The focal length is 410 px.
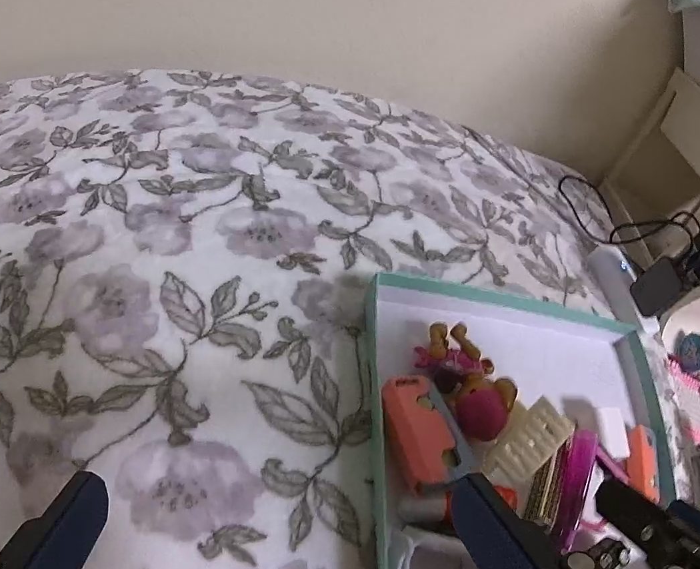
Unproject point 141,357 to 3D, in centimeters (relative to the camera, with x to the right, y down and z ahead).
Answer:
(-12.7, 4.2, 22.5)

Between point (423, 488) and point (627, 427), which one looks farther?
point (627, 427)

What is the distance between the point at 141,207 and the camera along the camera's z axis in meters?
0.30

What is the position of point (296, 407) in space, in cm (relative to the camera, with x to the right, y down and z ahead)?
(-3.1, 7.3, 23.5)

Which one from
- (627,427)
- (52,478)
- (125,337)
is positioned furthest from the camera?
(627,427)

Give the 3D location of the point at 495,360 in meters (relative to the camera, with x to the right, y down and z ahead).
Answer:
(0.112, 0.054, 0.298)

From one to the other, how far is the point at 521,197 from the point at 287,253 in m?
0.32

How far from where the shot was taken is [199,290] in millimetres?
266

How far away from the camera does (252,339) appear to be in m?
0.25

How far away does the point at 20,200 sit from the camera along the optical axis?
0.27 m

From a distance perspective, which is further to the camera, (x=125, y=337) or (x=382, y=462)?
(x=125, y=337)

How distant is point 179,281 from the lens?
0.27 metres

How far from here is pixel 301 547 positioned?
18.5 centimetres

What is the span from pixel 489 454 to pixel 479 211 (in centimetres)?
26.6

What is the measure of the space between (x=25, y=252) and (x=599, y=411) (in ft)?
1.52

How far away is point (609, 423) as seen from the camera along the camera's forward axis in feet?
0.87

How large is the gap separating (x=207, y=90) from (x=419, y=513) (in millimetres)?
483

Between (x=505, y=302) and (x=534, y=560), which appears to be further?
(x=505, y=302)

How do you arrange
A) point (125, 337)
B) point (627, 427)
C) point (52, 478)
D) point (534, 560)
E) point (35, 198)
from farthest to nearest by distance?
1. point (627, 427)
2. point (35, 198)
3. point (125, 337)
4. point (52, 478)
5. point (534, 560)

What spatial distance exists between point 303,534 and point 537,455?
14.6 cm

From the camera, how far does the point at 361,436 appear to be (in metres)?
0.24

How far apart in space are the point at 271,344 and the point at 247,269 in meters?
0.06

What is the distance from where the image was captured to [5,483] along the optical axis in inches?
5.85
